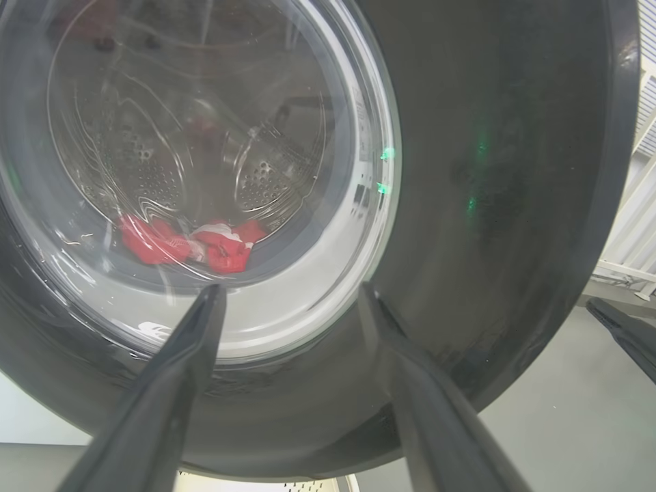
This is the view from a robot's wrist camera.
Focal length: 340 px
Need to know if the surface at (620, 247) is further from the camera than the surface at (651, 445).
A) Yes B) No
A) Yes
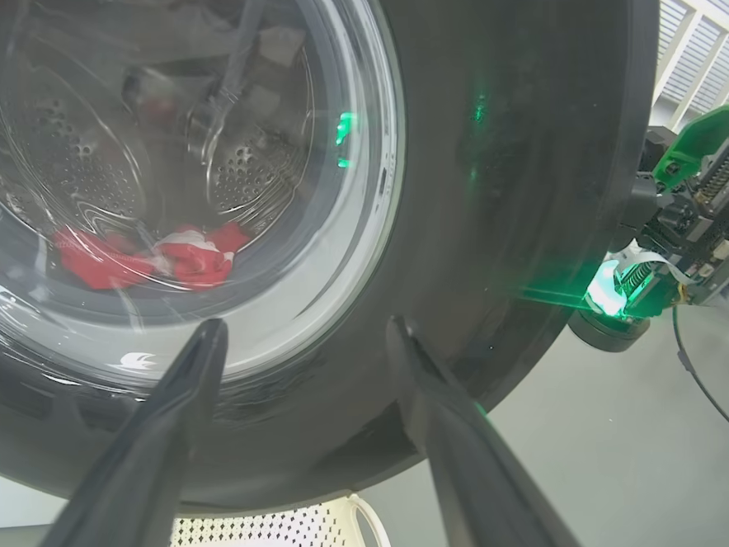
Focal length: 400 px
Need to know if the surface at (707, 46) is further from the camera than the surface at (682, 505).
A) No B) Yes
B) Yes
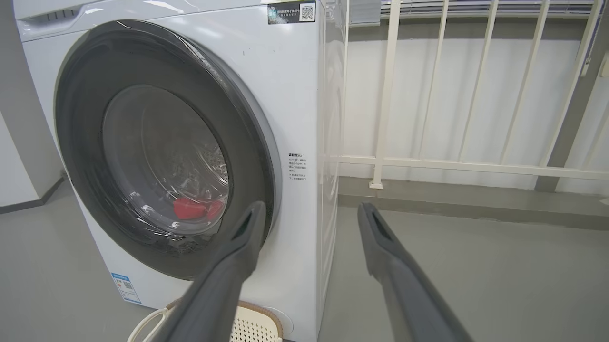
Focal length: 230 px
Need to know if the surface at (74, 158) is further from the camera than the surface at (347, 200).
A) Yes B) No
B) No
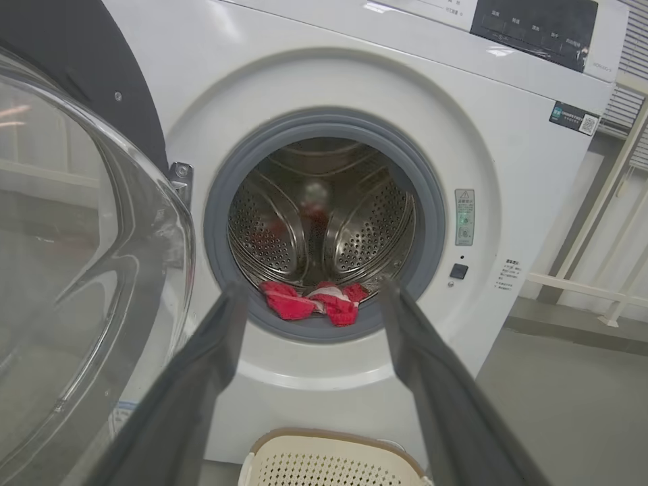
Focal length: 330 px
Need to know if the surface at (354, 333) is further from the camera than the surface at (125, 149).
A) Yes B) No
A) Yes
